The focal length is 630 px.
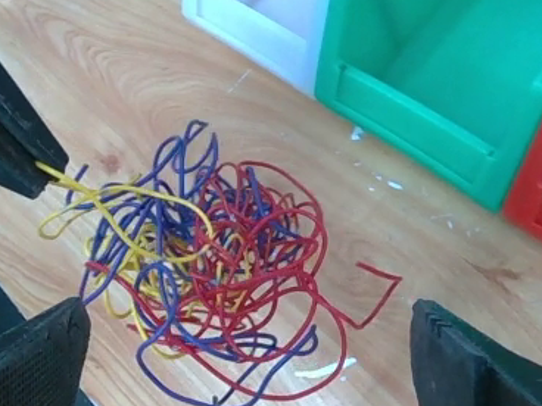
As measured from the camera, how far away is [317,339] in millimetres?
336

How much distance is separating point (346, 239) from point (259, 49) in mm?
122

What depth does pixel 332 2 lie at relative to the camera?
319 millimetres

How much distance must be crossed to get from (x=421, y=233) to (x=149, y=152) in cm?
19.3

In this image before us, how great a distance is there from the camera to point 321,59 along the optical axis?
339mm

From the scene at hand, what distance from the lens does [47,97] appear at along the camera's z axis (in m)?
0.486

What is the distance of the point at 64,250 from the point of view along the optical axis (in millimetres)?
428

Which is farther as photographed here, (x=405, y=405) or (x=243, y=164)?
(x=243, y=164)

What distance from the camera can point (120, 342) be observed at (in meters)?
0.384

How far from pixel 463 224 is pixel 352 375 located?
0.097 m

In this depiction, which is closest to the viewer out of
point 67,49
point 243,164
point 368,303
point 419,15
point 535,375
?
point 535,375

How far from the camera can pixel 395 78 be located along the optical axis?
1.219 ft

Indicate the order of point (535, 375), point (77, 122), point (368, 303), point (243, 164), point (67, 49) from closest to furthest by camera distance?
point (535, 375) → point (368, 303) → point (243, 164) → point (77, 122) → point (67, 49)

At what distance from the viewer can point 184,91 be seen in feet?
1.426

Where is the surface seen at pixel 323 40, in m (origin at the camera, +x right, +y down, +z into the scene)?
(0.027, -0.084, 0.333)

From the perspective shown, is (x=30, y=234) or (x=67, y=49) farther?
(x=67, y=49)

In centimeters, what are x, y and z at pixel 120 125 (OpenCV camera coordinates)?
(-10.6, -5.4, 44.7)

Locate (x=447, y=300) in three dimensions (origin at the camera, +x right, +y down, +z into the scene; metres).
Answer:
(0.089, 0.050, 0.318)

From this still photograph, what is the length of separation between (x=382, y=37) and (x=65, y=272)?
25.0 cm

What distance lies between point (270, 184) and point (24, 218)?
0.625ft

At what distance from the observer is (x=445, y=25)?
37.1 cm

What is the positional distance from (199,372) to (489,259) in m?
0.170

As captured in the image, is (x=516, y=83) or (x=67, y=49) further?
(x=67, y=49)
